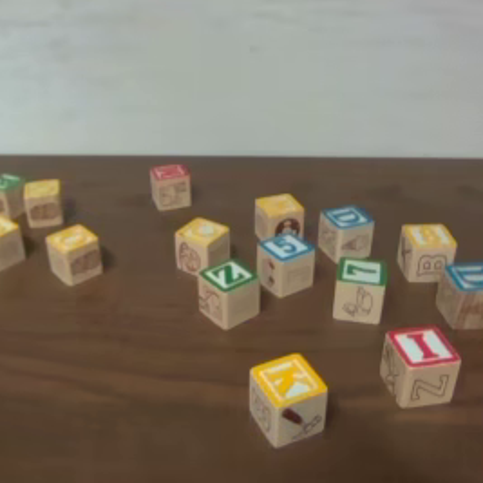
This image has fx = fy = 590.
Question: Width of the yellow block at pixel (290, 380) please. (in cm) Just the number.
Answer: 2.9

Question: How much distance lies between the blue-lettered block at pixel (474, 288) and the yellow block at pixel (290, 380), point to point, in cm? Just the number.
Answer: 14.3

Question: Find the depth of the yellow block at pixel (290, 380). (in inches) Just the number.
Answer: 11.8

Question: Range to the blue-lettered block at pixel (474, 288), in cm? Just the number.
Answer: 35.8

